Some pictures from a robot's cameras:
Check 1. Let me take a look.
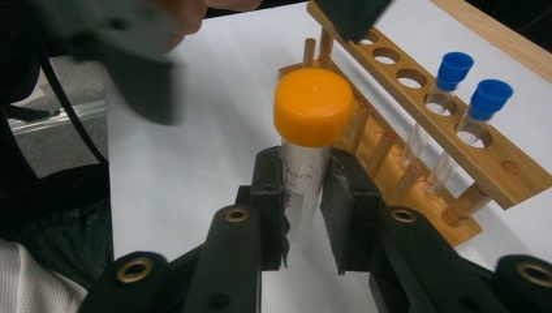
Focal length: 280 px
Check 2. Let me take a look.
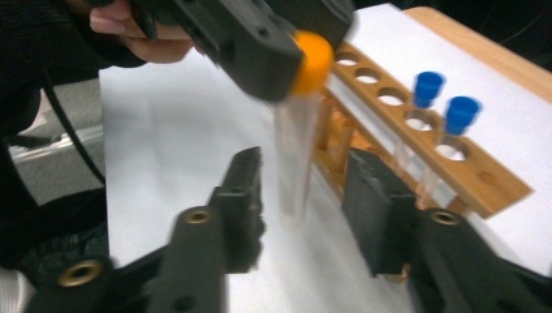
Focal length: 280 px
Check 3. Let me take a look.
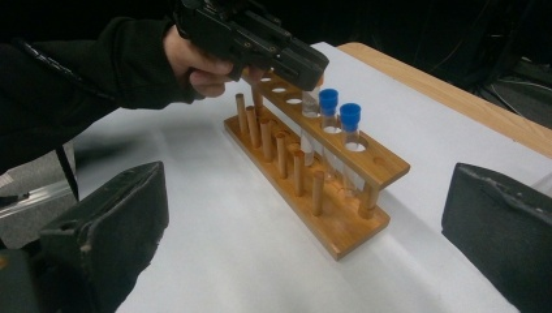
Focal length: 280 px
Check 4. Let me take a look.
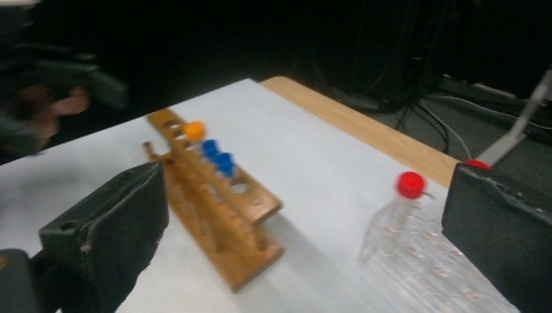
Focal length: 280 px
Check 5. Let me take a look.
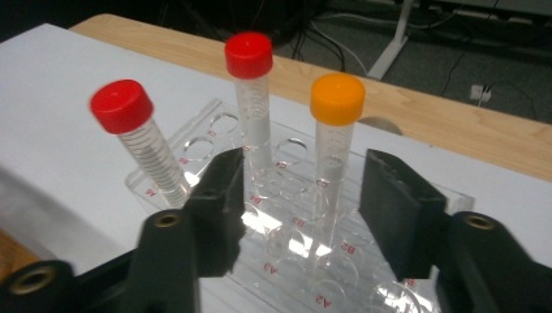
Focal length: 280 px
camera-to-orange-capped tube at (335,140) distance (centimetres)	12.0
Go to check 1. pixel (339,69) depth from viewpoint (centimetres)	32.9
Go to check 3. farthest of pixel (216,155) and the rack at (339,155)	pixel (216,155)
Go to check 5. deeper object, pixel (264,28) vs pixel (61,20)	pixel (264,28)
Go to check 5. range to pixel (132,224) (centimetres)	21.4
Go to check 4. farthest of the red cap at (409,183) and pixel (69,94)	pixel (69,94)
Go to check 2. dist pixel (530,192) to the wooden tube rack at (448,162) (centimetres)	4.5
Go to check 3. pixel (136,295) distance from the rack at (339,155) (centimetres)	21.3
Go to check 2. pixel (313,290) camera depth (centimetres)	21.3
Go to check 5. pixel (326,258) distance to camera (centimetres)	11.9
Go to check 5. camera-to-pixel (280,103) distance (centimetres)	29.4
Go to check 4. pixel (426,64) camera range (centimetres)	148.1
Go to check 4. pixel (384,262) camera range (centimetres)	29.6
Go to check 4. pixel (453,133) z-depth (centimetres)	152.1
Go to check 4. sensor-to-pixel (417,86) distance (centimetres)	157.6
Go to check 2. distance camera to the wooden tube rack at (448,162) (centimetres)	18.0
